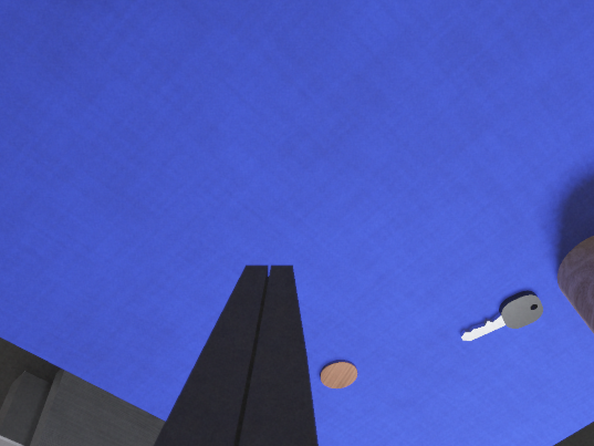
how about the coin at (339,374), is it farther than 0.15 meters from the camera
(Y/N) Answer: Y
What's the spatial distance between the spot at pixel (135,250) and the coin at (339,374)? Reply in plain English. Answer: About 0.12 meters apart.
camera to the spot at pixel (226,135) longer than camera to the key at (509,315)? (Y/N) Answer: N
I'd like the distance from the camera to the spot at pixel (135,250). Reply in plain English. Answer: Close to 0.24 meters.
Estimate depth: the spot at pixel (4,242). Reply in plain English. Answer: The spot at pixel (4,242) sits about 0.23 meters away.
depth of the spot at pixel (251,40)
Reply in plain English. Answer: About 0.20 meters from the camera.
Could you work out the distance between the key at (509,315) and the spot at pixel (4,242)? Reply in plain English. Answer: My estimate is 0.24 meters.
Could you work out the distance between the spot at pixel (485,342) and the spot at pixel (148,201)? Reply in plain English. Answer: Best guess: 0.19 meters.
